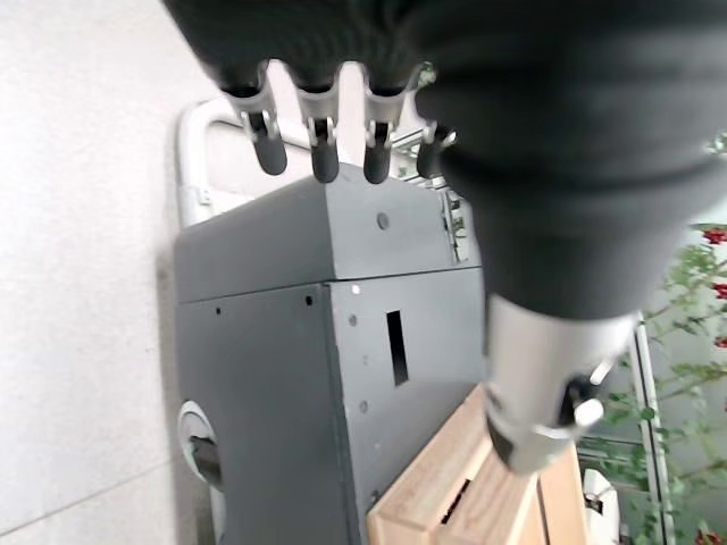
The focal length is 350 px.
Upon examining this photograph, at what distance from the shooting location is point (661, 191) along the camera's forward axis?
80 mm

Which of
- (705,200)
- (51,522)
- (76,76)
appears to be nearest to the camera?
(705,200)

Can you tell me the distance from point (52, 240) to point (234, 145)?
1.537 ft

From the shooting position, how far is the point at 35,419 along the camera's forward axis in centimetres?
56.7

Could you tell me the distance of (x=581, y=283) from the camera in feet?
0.334

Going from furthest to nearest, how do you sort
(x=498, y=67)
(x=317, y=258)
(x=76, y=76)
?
1. (x=76, y=76)
2. (x=317, y=258)
3. (x=498, y=67)

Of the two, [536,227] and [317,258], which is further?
[317,258]

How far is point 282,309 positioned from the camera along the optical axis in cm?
39.5

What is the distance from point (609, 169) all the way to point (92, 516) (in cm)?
85.2

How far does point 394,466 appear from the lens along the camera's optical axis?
0.381 metres

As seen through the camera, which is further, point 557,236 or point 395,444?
point 395,444

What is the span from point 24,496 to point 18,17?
0.823 m

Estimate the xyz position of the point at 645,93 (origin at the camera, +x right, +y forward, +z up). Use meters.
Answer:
(0.052, 0.067, 0.038)

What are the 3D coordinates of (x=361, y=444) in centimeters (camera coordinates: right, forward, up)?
(-0.9, 34.9, -14.9)

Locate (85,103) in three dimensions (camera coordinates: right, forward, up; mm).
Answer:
(-555, 689, 368)

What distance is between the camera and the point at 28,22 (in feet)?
2.067

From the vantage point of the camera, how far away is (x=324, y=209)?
1.167 ft

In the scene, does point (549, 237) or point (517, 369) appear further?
point (517, 369)

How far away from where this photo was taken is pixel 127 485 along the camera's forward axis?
65.1 cm

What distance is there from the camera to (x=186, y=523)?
0.721 meters

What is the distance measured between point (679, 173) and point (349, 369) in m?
0.303

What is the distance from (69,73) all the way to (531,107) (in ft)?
3.078

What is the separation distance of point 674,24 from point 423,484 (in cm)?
38.8
